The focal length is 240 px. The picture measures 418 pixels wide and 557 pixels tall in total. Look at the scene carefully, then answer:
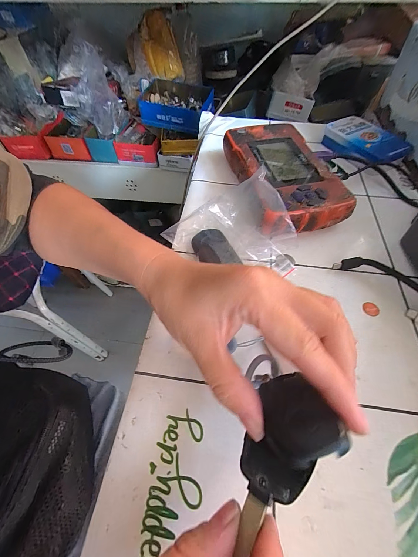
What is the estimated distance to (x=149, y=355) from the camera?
187 mm

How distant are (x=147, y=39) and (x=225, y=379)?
818 mm

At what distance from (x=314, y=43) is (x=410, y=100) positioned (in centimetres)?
50.6

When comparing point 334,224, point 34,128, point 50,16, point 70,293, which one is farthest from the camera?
point 70,293

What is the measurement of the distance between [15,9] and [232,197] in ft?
2.982

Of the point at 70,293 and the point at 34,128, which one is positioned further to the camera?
the point at 70,293

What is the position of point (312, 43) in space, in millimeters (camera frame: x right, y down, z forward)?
(285, -646, 652)

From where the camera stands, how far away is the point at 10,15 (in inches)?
25.14

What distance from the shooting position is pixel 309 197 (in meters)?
0.239

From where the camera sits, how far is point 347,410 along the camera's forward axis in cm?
9.7

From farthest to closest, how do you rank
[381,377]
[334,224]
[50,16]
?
[50,16] → [334,224] → [381,377]

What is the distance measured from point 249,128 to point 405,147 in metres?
0.205

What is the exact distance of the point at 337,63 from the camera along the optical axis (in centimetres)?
51.7

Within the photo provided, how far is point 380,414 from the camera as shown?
0.166m

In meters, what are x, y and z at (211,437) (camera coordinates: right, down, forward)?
(0.002, 0.106, 0.159)

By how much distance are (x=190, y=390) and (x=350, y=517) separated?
0.116 m

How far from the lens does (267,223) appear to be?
0.761ft

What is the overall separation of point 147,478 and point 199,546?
0.071 m

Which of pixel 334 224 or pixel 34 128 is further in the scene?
pixel 34 128

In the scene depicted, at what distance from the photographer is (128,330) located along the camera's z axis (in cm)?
96.2

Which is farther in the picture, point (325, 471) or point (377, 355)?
point (377, 355)

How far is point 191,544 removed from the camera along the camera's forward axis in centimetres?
9.0

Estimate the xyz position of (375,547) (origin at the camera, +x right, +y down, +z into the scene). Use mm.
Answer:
(91, 148, 130)
